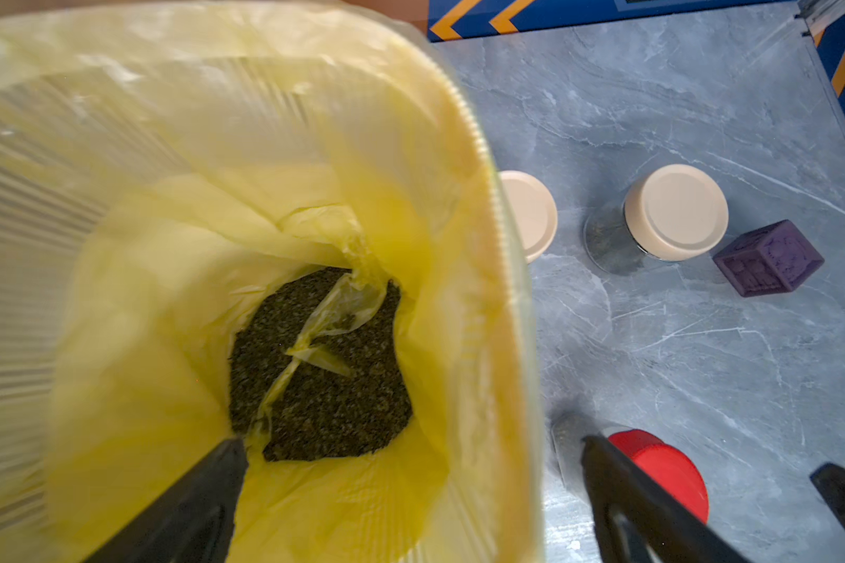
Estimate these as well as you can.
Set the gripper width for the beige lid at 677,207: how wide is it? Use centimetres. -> 9
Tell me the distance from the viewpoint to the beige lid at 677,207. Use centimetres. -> 32
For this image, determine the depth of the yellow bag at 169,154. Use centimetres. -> 18
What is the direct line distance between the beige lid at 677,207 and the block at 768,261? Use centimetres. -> 15
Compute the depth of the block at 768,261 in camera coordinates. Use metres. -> 0.37
